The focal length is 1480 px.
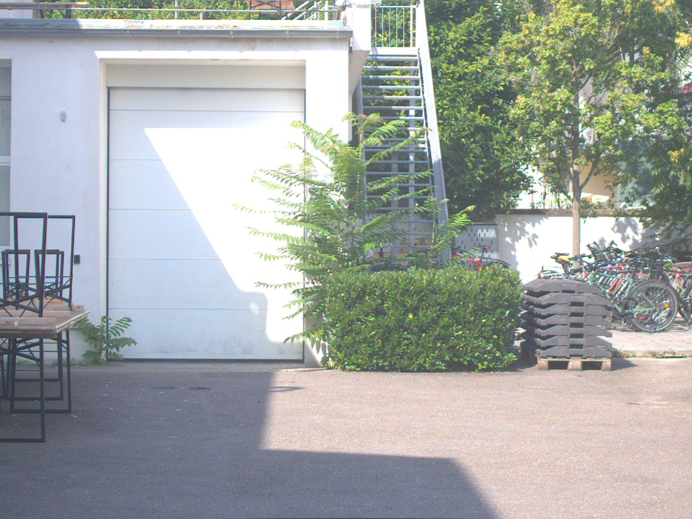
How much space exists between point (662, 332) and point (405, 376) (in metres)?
6.16

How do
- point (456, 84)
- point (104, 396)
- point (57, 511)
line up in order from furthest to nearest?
1. point (456, 84)
2. point (104, 396)
3. point (57, 511)

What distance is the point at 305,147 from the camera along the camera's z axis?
1671 cm

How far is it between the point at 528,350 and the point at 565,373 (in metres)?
1.67

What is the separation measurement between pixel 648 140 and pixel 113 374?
14744 mm

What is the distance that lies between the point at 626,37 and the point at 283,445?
15196 millimetres

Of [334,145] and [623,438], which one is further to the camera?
[334,145]

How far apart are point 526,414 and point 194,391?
10.4 feet

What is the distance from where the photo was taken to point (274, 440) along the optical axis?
10.6 m

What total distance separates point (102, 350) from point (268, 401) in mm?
5194

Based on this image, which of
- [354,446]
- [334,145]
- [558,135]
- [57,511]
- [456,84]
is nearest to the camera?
[57,511]

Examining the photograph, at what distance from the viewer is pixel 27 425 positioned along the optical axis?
11034 millimetres

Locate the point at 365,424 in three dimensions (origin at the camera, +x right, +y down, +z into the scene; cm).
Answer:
(15, 128, 1161)

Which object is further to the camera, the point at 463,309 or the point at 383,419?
the point at 463,309

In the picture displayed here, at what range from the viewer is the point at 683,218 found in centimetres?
2636

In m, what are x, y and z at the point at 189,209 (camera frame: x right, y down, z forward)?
(-1.94, -0.61, 18.37)

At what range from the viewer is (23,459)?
9.58 metres

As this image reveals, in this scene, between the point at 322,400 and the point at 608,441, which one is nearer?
the point at 608,441

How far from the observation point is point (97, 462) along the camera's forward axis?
943 cm

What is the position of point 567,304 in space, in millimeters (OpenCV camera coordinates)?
(2405, 487, 16123)

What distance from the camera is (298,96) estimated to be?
18.3 m

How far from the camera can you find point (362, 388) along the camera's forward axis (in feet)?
46.5

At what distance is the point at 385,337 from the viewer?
51.4 feet
